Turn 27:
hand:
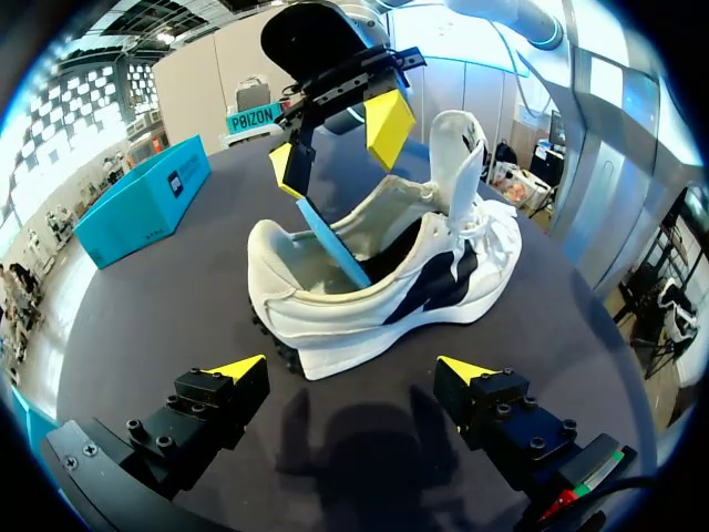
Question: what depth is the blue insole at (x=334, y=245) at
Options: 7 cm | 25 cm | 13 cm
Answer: 13 cm

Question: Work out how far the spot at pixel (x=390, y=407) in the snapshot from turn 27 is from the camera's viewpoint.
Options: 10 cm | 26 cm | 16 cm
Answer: 16 cm

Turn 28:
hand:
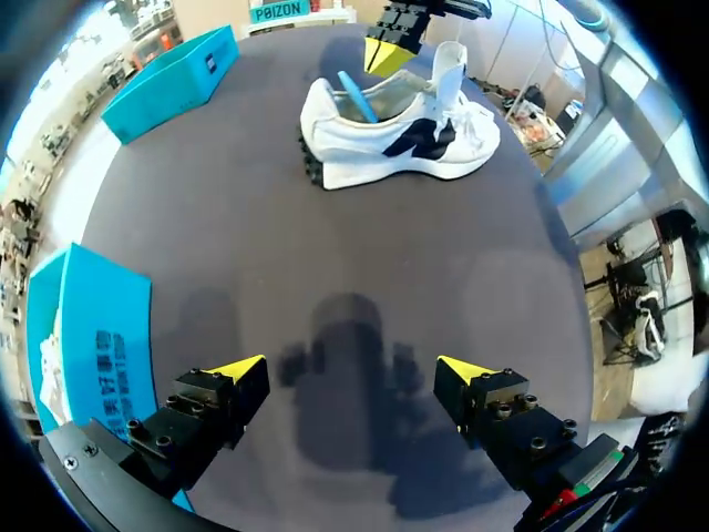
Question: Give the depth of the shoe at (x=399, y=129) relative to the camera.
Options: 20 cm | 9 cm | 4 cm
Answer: 20 cm

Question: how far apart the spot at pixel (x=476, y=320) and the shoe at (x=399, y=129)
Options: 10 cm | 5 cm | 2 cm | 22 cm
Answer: 22 cm

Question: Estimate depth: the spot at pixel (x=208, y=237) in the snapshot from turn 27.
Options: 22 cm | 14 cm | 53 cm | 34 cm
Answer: 34 cm

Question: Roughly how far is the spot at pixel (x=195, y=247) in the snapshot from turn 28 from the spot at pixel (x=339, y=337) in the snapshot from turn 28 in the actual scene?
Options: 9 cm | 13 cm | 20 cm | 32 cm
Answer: 20 cm

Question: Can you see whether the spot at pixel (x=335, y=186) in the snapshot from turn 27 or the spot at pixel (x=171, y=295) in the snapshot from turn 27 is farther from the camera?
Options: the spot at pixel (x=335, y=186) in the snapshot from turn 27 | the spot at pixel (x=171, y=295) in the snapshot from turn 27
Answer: the spot at pixel (x=335, y=186) in the snapshot from turn 27

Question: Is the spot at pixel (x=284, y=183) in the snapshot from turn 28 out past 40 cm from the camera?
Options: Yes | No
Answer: No

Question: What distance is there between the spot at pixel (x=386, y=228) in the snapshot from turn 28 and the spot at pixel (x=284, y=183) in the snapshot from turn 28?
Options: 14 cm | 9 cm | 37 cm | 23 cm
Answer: 14 cm

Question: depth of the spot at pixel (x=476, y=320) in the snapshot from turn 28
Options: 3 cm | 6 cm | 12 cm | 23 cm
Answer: 23 cm

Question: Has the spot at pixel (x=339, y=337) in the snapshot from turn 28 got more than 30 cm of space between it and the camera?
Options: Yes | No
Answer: No

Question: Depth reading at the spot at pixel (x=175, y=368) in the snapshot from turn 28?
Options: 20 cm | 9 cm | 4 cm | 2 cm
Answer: 20 cm

